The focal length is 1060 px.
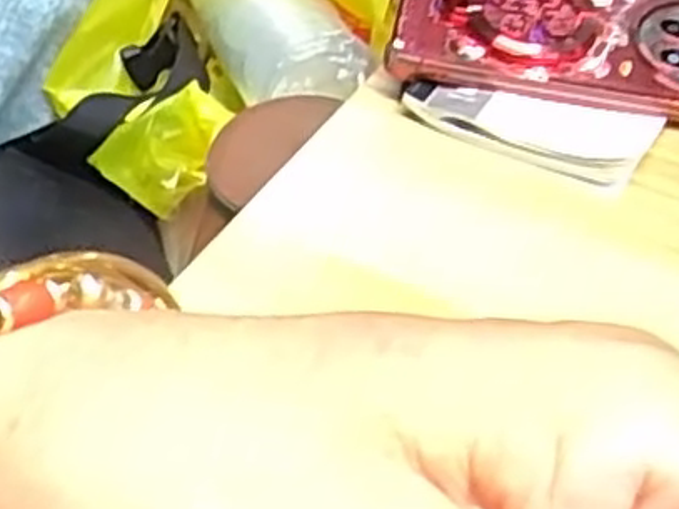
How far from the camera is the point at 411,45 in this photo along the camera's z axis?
44.9 cm

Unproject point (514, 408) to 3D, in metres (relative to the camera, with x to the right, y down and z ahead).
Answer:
(0.019, 0.016, 0.112)

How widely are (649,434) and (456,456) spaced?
21mm

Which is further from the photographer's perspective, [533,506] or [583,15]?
[583,15]

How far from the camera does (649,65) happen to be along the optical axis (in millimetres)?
448

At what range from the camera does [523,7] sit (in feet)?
1.512

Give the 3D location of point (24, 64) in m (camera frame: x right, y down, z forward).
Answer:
(-0.180, -0.108, 0.606)

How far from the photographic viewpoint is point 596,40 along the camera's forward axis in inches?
17.78

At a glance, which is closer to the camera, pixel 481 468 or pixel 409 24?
pixel 481 468

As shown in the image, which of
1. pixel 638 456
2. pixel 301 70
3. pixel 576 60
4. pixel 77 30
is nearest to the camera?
pixel 638 456

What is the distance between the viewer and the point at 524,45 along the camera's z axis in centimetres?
44.9

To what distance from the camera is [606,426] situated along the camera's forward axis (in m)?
0.112

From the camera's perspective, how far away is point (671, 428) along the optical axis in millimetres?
112

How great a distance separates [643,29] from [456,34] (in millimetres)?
80

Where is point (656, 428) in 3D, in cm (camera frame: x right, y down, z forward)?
(3.4, 1.8, 11.2)

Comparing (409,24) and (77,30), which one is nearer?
(409,24)

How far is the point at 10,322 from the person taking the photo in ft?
0.455

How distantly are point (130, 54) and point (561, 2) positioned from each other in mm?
276

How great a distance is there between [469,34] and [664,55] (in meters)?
0.083

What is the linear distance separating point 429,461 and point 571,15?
1.244ft

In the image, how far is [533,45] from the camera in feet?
1.471

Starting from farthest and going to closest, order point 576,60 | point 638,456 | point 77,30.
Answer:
point 77,30, point 576,60, point 638,456
